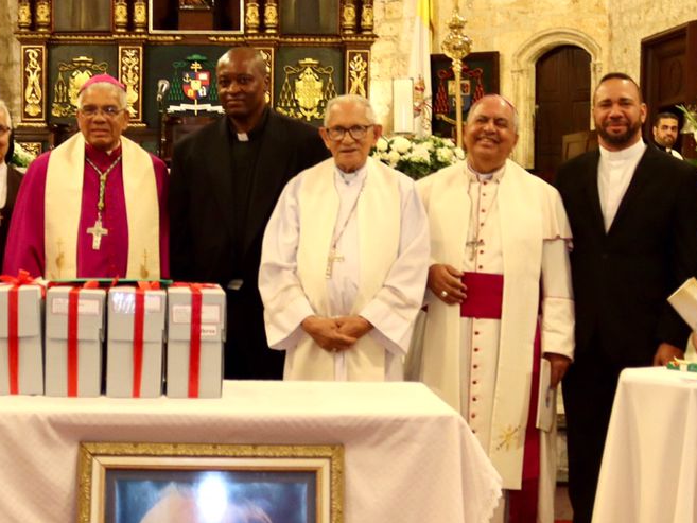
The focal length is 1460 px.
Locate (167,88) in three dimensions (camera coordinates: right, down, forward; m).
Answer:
(-1.72, -1.64, 13.75)

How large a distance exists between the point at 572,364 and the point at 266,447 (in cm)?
226

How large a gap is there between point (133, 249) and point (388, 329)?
3.68ft

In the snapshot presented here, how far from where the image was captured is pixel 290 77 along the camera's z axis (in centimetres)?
1378

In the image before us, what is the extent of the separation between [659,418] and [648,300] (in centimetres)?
150

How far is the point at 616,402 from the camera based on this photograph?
4.43m

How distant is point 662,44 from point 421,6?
7.43 ft

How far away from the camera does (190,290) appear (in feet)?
13.4

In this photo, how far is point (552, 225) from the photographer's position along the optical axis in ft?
18.9

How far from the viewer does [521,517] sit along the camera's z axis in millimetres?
5790

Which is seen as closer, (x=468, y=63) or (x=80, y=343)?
(x=80, y=343)

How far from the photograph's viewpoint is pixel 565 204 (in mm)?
5934

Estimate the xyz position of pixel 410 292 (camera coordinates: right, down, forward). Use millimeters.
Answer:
(217, 111, 5246)

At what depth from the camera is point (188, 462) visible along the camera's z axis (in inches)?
150

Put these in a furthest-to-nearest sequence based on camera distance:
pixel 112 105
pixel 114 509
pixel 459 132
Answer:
1. pixel 459 132
2. pixel 112 105
3. pixel 114 509

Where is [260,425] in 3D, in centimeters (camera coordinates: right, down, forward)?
(-23, 43, 383)

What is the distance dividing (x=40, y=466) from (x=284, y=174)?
7.50ft

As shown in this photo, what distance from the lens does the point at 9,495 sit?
3813 millimetres

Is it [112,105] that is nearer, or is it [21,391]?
[21,391]

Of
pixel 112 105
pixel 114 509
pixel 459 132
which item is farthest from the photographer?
pixel 459 132

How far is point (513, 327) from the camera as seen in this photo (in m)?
5.78

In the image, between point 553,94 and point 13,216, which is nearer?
point 13,216

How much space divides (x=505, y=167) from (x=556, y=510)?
2.20m
